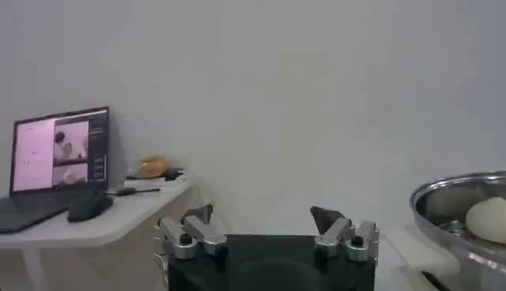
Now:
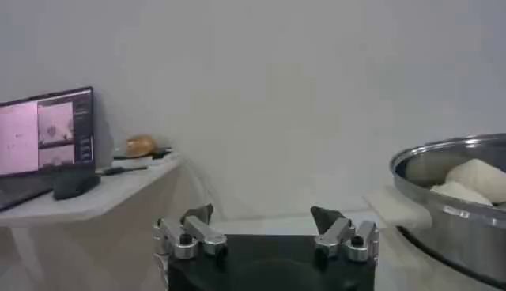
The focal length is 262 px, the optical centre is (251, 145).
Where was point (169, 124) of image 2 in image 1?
[182, 145]
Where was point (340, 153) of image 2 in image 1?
[353, 179]
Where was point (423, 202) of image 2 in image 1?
[446, 245]
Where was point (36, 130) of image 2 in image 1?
[52, 147]
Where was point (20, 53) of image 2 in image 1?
[41, 73]
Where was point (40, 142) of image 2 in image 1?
[55, 160]
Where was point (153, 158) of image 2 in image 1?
[166, 179]
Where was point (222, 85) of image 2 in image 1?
[236, 109]
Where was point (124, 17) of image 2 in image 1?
[142, 41]
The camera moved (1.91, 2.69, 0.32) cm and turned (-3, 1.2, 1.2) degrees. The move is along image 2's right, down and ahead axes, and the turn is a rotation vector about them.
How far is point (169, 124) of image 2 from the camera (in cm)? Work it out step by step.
Match in image 1: (182, 145)
Lens distortion: small
Without the rotation = (182, 145) rotated by (3, -1.2, -1.2) degrees = (176, 133)
Parallax in y = 133 - 124 = 9 px, too small to triangulate
Estimated depth ≈ 77.1 cm
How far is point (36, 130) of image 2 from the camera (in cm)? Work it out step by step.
Match in image 1: (52, 147)
Lens distortion: small
Without the rotation = (52, 147) rotated by (3, -1.2, -1.2) degrees = (43, 137)
Parallax in x = 43 - 36 = 7 px, too small to triangulate
Estimated depth ≈ 80.8 cm
